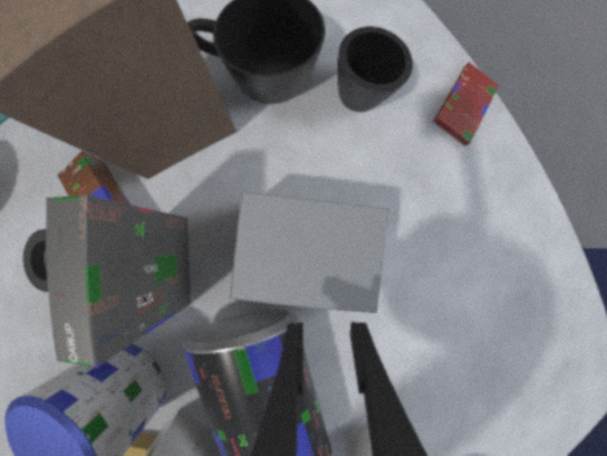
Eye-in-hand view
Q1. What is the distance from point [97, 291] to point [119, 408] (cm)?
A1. 10.0 cm

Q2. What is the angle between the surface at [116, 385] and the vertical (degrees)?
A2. 0 deg

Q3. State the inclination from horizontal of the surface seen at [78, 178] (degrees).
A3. 0 deg

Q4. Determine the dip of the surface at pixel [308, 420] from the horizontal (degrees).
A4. 52 deg

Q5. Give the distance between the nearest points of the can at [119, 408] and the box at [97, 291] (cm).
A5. 4.2 cm

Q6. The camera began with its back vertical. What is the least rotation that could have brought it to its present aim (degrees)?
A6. 87 deg

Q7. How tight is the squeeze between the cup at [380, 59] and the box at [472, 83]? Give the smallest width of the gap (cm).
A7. 4.4 cm

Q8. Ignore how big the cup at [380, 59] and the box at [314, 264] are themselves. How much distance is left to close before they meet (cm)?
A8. 7.1 cm

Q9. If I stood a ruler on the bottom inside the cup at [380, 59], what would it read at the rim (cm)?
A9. 5.1 cm

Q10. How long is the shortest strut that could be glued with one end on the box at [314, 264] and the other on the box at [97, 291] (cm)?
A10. 4.0 cm

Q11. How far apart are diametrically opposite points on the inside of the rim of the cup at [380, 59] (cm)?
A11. 3.9 cm

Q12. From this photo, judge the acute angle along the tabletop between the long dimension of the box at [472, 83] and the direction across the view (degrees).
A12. 56 deg

